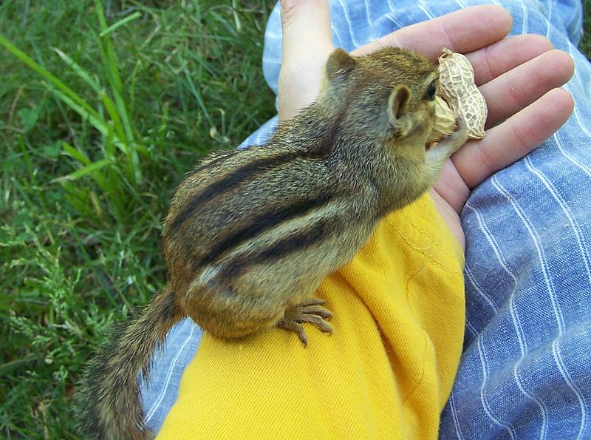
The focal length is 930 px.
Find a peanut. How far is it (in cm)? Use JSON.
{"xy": [462, 92], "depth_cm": 36.2}
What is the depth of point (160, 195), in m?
0.43
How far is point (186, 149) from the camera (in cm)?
43.8
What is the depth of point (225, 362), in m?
0.29
